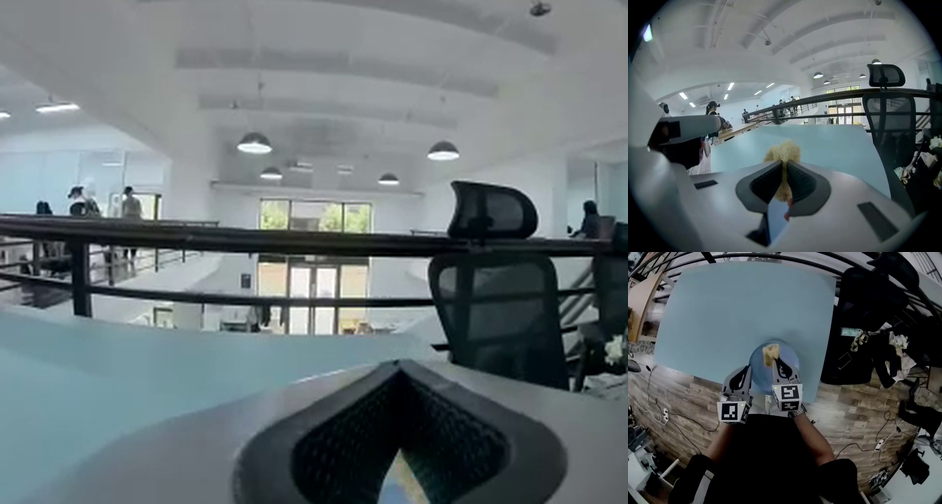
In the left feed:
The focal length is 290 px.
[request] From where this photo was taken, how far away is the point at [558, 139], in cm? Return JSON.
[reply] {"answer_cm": 306.7}
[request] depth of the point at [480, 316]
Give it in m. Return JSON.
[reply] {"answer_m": 0.696}
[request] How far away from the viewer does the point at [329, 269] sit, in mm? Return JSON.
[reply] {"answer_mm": 7331}
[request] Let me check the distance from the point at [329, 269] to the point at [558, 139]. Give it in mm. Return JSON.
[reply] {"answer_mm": 5547}
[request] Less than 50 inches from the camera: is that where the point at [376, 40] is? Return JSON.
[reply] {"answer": false}
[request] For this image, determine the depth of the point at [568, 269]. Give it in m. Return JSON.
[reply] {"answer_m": 2.537}
